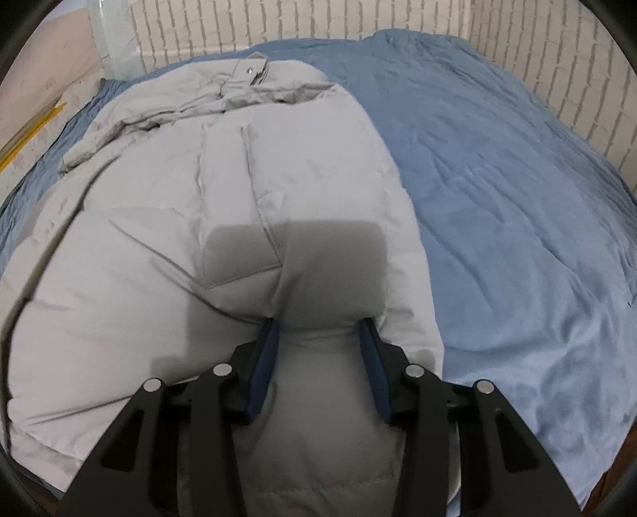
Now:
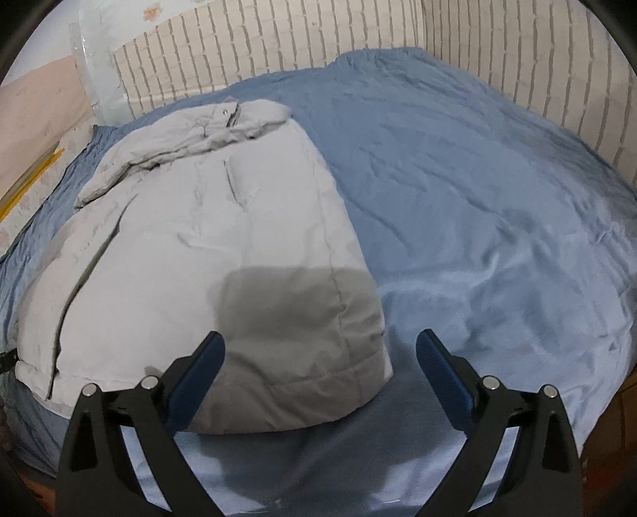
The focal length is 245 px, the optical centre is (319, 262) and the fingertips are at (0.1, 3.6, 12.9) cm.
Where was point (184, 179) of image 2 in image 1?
[184, 144]
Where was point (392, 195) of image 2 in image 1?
[466, 220]
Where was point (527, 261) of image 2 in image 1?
[596, 337]
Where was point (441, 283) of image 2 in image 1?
[524, 367]
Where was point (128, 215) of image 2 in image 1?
[98, 187]
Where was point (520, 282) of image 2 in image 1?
[588, 363]
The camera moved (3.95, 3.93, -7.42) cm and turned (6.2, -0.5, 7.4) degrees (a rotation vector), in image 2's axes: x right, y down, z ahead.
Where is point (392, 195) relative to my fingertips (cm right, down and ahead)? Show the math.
Match in image 1: (466, 220)
Lens distortion: too large to triangulate
Depth ≈ 24.6 cm
Right of the camera ≈ 7.8 cm
Down from the camera ≈ -7.1 cm
Offset = (right, down, depth) − fingertips = (7.8, -7.1, 24.6) − (0.1, 3.6, 12.9) = (7.7, -10.7, 11.7) cm
Between the fingers? no
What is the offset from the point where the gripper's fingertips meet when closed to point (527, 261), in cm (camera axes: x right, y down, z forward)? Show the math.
Match in image 1: (596, 337)
Lens distortion: too large to triangulate
Depth ≈ 15.1 cm
Right of the camera ≈ 17.5 cm
Down from the camera ≈ -0.1 cm
Offset = (right, down, depth) − fingertips = (17.5, -0.1, 15.1) − (0.1, 3.6, 12.9) = (17.4, -3.7, 2.2) cm
Between the fingers? no
